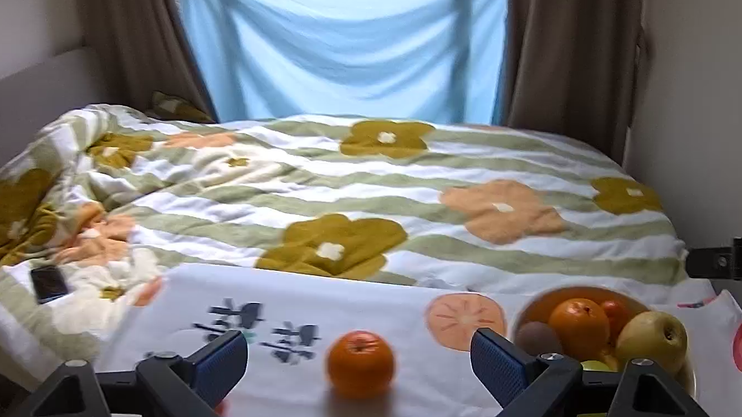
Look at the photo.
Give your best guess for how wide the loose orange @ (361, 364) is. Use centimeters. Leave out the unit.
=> 6
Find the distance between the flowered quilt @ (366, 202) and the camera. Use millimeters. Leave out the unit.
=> 948
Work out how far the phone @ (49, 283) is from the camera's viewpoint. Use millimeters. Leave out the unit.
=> 717
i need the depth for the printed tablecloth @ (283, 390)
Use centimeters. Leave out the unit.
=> 34
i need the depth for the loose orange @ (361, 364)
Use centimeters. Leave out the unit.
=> 32
